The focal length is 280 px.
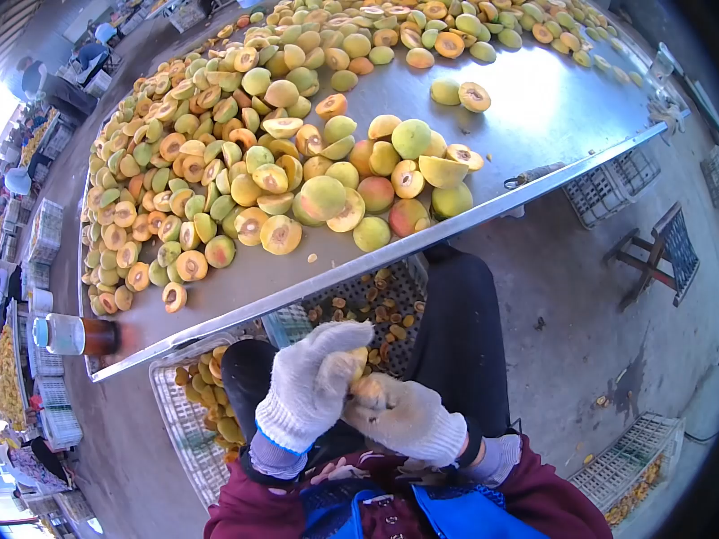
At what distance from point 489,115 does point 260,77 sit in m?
0.463

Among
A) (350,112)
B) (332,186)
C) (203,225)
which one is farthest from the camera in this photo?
(350,112)

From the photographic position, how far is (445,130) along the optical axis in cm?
44.3

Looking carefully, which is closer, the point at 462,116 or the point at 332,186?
the point at 332,186

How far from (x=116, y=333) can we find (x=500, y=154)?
0.963 metres

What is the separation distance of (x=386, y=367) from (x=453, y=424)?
1.774 feet

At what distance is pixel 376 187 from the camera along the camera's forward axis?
406 mm

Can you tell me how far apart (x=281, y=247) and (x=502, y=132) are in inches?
17.73

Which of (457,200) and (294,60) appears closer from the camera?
(457,200)

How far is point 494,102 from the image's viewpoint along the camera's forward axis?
1.417 ft

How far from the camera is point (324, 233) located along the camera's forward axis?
442 millimetres

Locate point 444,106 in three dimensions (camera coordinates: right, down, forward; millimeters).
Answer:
(171, -310, 447)

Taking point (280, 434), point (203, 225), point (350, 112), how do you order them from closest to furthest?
1. point (280, 434)
2. point (203, 225)
3. point (350, 112)

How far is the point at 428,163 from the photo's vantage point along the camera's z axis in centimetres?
34.2

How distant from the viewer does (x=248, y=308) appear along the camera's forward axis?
37.4 centimetres

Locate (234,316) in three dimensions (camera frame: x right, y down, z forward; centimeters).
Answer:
(-18.4, 7.1, 37.4)

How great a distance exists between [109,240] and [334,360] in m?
0.650

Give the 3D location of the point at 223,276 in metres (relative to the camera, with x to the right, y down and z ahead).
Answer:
(-0.249, 0.012, 0.463)

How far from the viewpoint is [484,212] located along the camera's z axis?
1.153ft

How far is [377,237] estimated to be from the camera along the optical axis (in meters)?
0.403

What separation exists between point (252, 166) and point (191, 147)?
19.1cm

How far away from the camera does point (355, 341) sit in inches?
9.36

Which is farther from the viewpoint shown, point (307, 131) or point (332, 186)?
point (307, 131)
